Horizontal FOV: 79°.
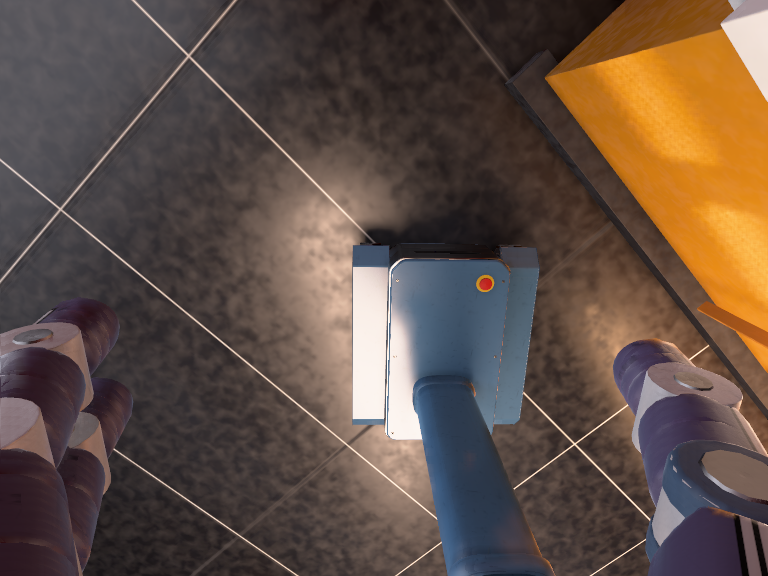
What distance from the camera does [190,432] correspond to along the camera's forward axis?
164.9 centimetres

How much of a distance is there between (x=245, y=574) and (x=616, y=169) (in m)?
2.02

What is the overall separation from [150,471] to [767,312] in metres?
2.01

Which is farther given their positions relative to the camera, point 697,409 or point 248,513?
point 248,513

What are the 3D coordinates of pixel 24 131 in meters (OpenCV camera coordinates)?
(-1.013, -0.441, 1.302)

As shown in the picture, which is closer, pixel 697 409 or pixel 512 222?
pixel 697 409

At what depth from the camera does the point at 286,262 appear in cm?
145.7

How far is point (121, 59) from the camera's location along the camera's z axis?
4.110ft

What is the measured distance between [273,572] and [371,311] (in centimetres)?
130.3

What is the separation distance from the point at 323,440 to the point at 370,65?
125.1 cm

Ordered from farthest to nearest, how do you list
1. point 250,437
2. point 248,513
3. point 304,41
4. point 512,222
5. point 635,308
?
point 248,513 > point 250,437 > point 635,308 > point 512,222 > point 304,41

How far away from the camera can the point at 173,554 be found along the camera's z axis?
183.2 centimetres

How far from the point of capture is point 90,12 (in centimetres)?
121.4

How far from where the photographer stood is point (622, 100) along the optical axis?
982 millimetres

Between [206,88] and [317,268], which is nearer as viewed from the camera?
[206,88]

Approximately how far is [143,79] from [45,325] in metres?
1.43

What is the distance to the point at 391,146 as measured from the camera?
4.441 ft

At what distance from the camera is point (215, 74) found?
1273 mm

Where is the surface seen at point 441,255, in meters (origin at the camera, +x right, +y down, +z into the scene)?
(0.153, -0.087, 1.233)

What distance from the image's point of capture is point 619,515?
185.4 cm

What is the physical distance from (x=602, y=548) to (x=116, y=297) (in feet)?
6.85

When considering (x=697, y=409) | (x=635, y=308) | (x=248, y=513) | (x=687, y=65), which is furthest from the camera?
(x=248, y=513)

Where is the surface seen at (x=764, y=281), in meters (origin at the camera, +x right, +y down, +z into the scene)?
(0.882, -0.015, 1.072)
